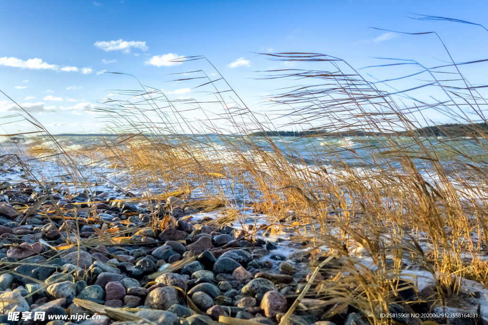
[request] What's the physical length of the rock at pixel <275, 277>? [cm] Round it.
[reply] Roughly 13 centimetres.
